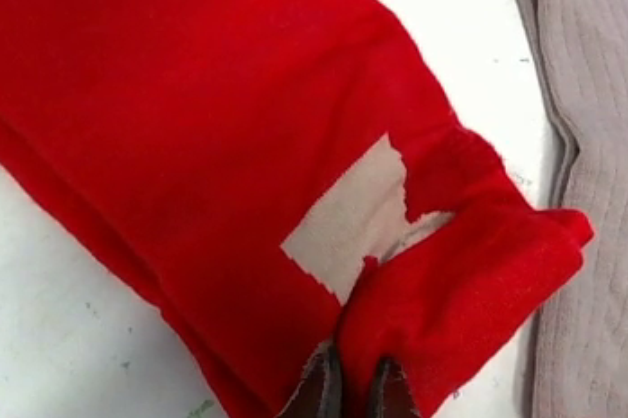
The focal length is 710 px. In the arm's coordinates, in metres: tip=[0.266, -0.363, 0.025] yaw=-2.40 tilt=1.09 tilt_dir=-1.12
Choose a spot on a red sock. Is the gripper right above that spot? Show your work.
Red sock: at (148, 36)
Spot straight below the gripper: (336, 373)
Offset right in the image ≈ -0.047 m
Offset up in the image ≈ 0.066 m
Image right, in the arm's axes = (cos(yaw), sin(yaw)) = (cos(-2.40), sin(-2.40)) = (-0.737, -0.675)
Image up, in the arm's axes = (-sin(yaw), cos(yaw)) = (0.675, -0.737)
Move = offset right × image right + offset up × image up = -0.047 × (-0.737, -0.675) + 0.066 × (0.675, -0.737) = (0.079, -0.017) m
Goal = tip + move = (0.266, -0.363) + (0.079, -0.017) = (0.345, -0.380) m
Length of the move = √(0.079² + (-0.017)²) = 0.081 m
Lined up (within 0.02 m)? 0.081 ≥ 0.02, so no
